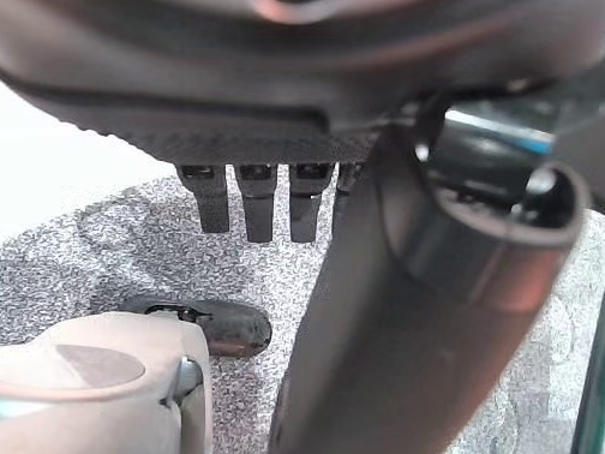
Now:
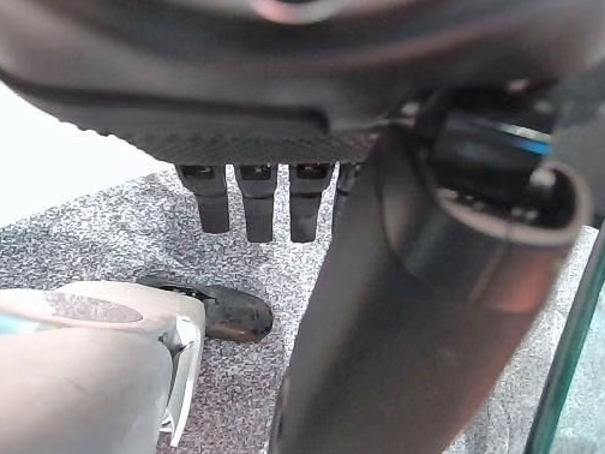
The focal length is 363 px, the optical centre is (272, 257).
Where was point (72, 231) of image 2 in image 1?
[50, 254]
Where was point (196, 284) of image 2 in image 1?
[187, 300]
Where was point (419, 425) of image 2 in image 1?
on the gripper
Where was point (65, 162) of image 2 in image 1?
[37, 182]
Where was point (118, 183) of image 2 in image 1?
[97, 199]
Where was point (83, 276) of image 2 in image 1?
[66, 303]
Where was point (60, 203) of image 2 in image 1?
[35, 226]
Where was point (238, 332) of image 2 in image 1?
[237, 347]
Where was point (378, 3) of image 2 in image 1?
on the gripper
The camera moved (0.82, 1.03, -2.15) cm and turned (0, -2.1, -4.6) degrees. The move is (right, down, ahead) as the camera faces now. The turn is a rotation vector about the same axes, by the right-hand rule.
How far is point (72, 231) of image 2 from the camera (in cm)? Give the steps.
Same point in image 1: (50, 254)
Lens distortion: small
Without the rotation = (50, 254) rotated by (0, 2.1, 4.6) degrees = (69, 237)
Shift in y = 237 - 231 = 6 px, too small to triangulate
Depth by eye ≈ 46.9 cm
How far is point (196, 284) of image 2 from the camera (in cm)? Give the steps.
Same point in image 1: (187, 300)
Lens distortion: small
Without the rotation = (187, 300) rotated by (0, 2.1, 4.6) degrees = (198, 293)
Shift in y = 293 - 284 = 9 px, too small to triangulate
Depth by eye ≈ 49.2 cm
